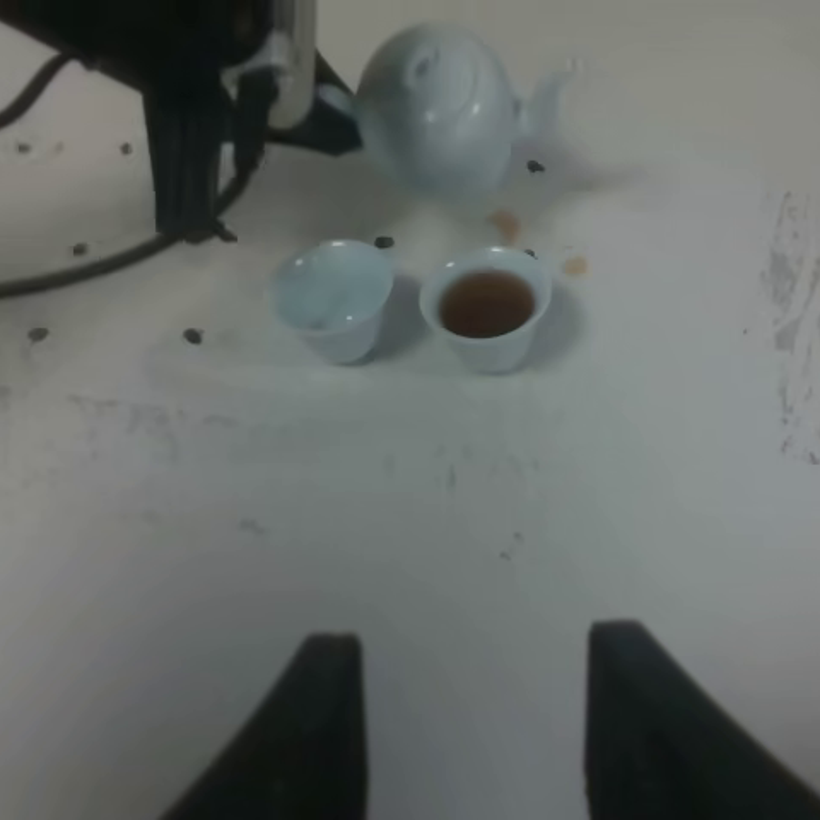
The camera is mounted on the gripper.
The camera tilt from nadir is 40°.
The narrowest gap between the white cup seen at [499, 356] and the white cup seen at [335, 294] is 16 millimetres.
